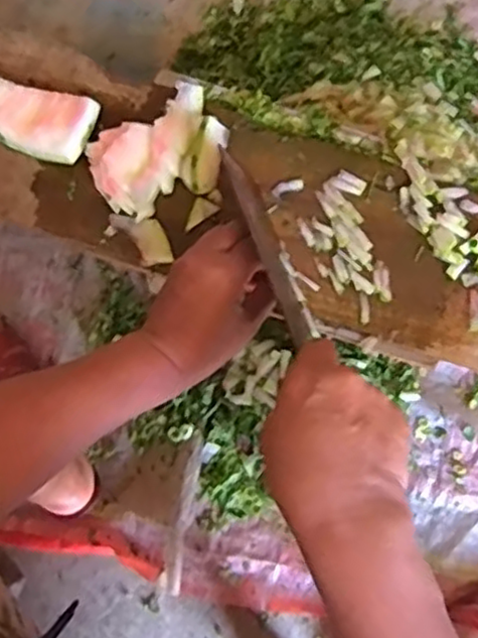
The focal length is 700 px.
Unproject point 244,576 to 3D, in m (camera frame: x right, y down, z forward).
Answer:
(0.005, 0.260, 0.723)

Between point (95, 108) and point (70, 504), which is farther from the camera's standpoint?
point (70, 504)

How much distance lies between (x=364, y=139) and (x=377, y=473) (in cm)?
33.1

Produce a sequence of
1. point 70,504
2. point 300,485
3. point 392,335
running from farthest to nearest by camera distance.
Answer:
point 70,504
point 392,335
point 300,485

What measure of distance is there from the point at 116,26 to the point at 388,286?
516 mm

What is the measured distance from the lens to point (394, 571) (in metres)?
0.342

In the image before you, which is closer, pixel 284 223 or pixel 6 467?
pixel 6 467

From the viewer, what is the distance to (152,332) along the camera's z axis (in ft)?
1.590

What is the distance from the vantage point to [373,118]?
670 mm

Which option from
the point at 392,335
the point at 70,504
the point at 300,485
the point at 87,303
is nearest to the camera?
the point at 300,485

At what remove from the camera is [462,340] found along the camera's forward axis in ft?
1.815

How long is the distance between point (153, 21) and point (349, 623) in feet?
2.424

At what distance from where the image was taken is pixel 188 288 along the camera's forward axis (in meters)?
0.483

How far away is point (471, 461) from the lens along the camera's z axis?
72.5 cm

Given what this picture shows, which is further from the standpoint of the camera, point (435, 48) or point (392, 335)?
point (435, 48)

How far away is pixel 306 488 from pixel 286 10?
0.655 m

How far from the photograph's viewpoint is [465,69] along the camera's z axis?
78.7 centimetres

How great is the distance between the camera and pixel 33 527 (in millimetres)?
743

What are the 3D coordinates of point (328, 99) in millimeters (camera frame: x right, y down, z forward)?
(92, -225, 706)

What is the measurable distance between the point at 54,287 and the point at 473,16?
59.5 centimetres

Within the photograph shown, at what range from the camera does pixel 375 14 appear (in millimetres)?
817

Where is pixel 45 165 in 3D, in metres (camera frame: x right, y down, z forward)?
(-0.162, -0.129, 0.584)

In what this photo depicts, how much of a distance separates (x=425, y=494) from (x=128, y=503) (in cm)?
30.9
